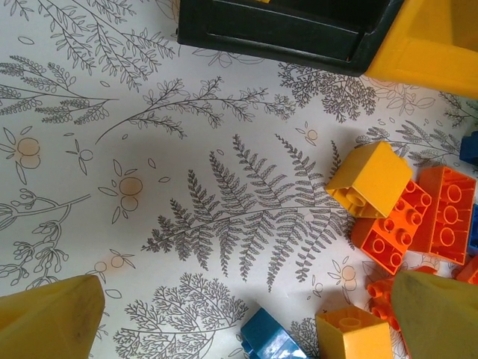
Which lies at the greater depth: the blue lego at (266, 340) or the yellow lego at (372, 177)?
yellow lego

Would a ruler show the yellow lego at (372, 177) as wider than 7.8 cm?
no

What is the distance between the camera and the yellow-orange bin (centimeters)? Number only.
18.4

